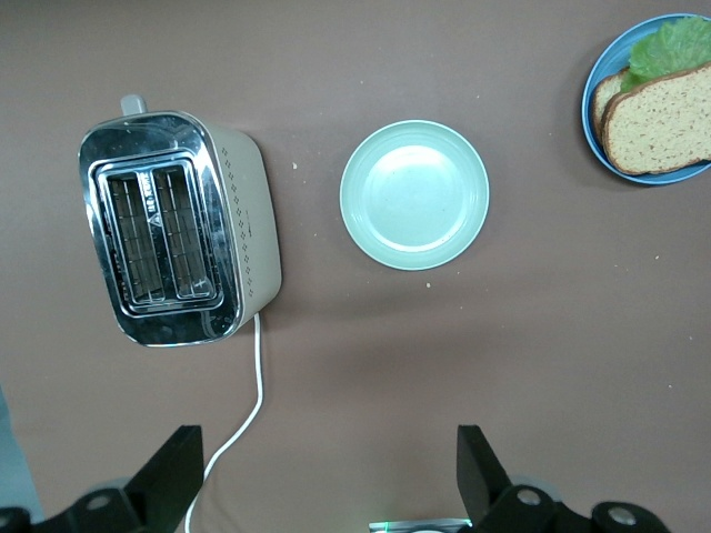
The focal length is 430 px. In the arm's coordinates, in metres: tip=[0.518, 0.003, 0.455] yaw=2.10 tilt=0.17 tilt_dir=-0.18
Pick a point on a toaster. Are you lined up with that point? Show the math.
Toaster: pixel (178, 233)
Going straight down, the gripper lands at: (387, 246)
Offset right in the picture ≈ -0.219 m
Offset up in the picture ≈ 0.039 m
Picture right, in the arm's axes = (cos(yaw), sin(yaw)) = (cos(2.10), sin(2.10)) = (-0.505, 0.863)
Picture up, in the arm's axes = (-sin(yaw), cos(yaw)) = (-0.863, -0.505)
Move = offset right × picture right + offset up × picture up = -0.219 × (-0.505, 0.863) + 0.039 × (-0.863, -0.505) = (0.077, -0.209) m
Goal = tip + move = (0.518, 0.003) + (0.077, -0.209) = (0.595, -0.206) m
Length of the move = √(0.077² + (-0.209)²) = 0.223 m
Lined up (within 0.02 m)? 0.223 ≥ 0.02, so no
